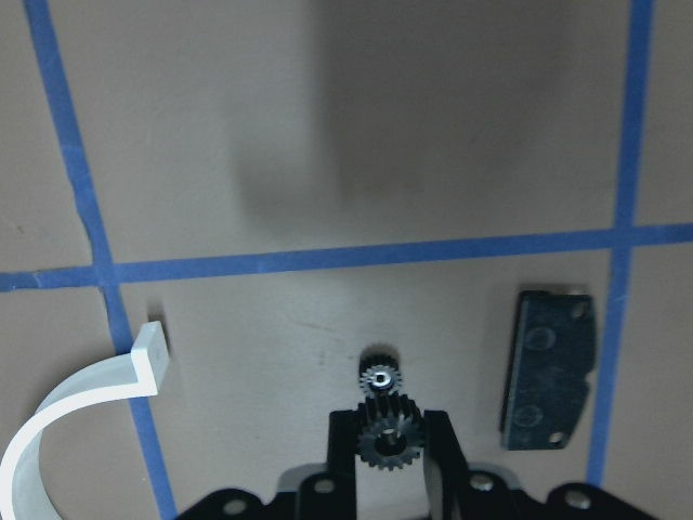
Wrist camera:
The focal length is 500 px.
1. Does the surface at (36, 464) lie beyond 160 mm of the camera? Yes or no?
Yes
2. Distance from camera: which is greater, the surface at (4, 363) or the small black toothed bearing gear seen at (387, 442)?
The surface at (4, 363)
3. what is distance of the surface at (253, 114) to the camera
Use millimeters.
~211 mm
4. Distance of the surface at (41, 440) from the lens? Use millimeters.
~264 mm
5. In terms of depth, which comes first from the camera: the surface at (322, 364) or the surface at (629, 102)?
The surface at (629, 102)
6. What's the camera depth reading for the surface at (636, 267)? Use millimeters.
~242 mm
